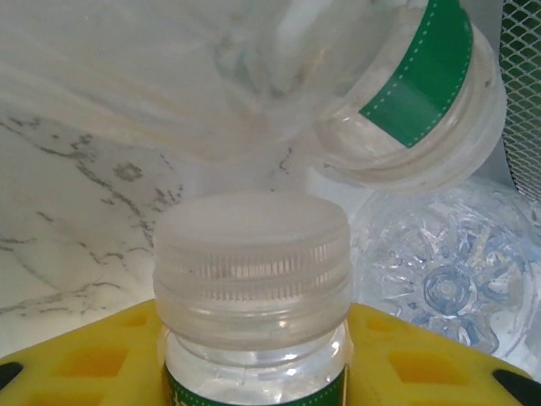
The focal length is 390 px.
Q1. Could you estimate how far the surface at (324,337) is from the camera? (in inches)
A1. 2.8

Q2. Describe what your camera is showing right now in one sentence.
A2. A capped clear plastic bottle sits between two yellow gripper fingers, with more clear plastic items, a white marble-patterned surface and some metal mesh behind it.

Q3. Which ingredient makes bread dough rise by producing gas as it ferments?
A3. Yeast

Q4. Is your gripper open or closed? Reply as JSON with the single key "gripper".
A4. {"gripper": "closed"}

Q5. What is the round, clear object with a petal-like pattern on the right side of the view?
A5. It looks like the moulded base of a clear plastic bottle.

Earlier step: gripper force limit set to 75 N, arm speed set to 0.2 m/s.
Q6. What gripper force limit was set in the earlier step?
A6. 75 N

